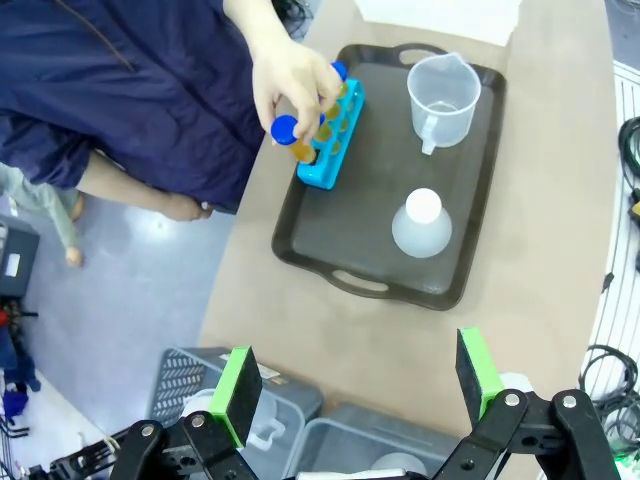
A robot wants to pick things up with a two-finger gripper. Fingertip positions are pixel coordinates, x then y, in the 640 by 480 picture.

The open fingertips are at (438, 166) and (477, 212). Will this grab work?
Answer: No

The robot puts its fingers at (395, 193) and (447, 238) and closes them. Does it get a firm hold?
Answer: Yes

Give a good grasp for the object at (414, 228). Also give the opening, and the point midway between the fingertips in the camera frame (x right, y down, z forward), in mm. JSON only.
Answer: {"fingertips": [[387, 206], [453, 233]], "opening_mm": 83, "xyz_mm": [112, -30, 407]}

